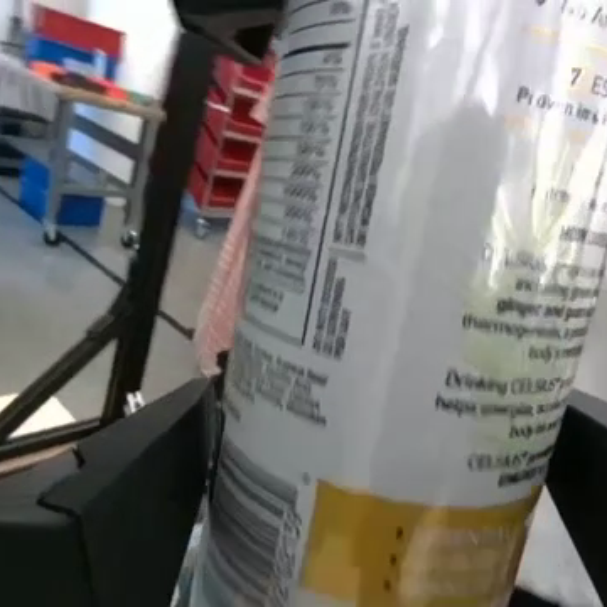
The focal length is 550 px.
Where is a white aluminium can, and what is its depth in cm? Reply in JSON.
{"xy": [459, 110], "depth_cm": 6.6}
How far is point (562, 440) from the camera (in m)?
0.09
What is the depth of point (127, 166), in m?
3.31
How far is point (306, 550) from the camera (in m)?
0.08
